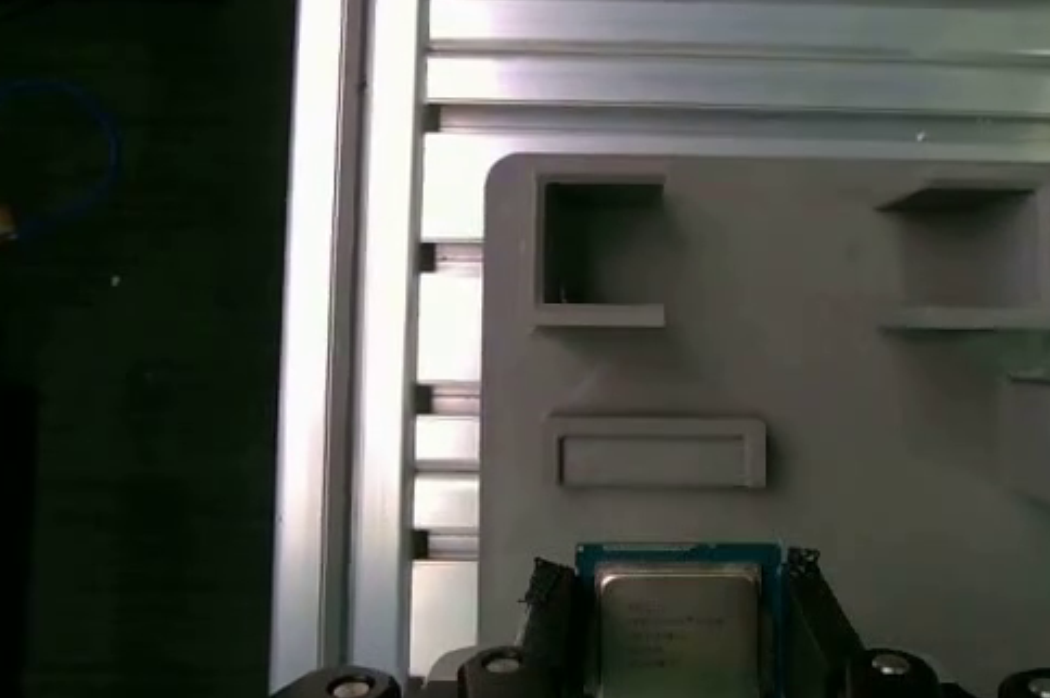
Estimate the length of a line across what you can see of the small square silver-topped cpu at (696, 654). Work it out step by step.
Real size ~ 2.7 cm
Edges: (599, 654), (758, 654)
Apparent size = 758 - 599 = 159 px
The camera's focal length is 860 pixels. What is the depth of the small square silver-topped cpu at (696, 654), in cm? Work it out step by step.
Distance = focal length * real size / apparent size = 860 * 2.7 / 159 = 14.6 cm
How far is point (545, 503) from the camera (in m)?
0.230
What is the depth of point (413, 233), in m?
0.243
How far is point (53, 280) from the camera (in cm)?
107.2
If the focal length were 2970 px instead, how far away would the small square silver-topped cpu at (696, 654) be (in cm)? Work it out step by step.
Distance = focal length * real size / apparent size = 2970 * 2.7 / 159 = 50.4 cm
